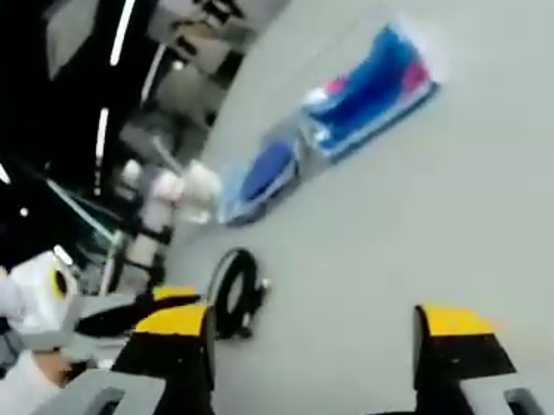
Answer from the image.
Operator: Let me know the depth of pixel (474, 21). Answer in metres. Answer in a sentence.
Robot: The z-distance from the camera to pixel (474, 21) is 0.177 m.
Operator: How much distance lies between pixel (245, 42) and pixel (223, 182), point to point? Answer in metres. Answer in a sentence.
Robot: From pixel (245, 42) to pixel (223, 182) it is 2.923 m.
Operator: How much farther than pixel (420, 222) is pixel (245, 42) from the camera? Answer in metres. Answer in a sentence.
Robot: Taking pixel (420, 222) as the reference, pixel (245, 42) is farther away by 2.711 m.
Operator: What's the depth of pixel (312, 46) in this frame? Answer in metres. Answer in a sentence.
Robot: The depth of pixel (312, 46) is 0.481 m.
